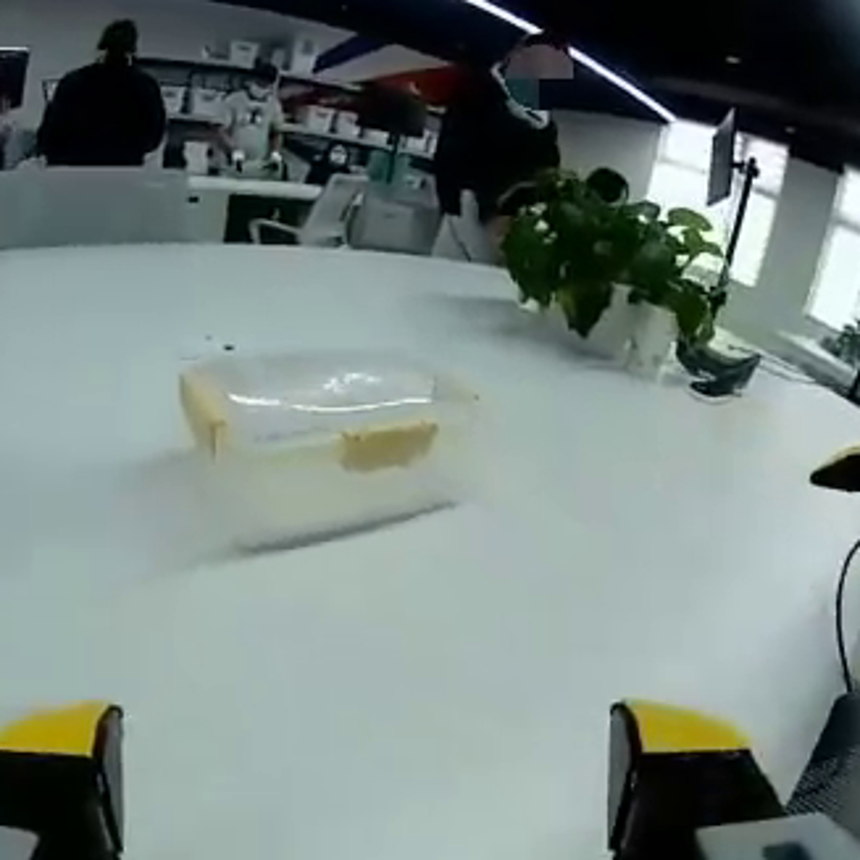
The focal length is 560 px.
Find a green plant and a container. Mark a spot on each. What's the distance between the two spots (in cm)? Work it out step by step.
Green plant: at (577, 248), depth ≈ 74.6 cm
Container: at (327, 445), depth ≈ 28.4 cm
Gap across the image ≈ 42.4 cm
Depth gap = 74.6 − 28.4 = 46.2 cm
Total distance = √(gap across the image² + depth gap²) = √(42.4² + 46.2²) = 62.7 cm
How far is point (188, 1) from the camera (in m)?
3.76
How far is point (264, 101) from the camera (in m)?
4.25
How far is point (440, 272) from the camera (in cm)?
121.4
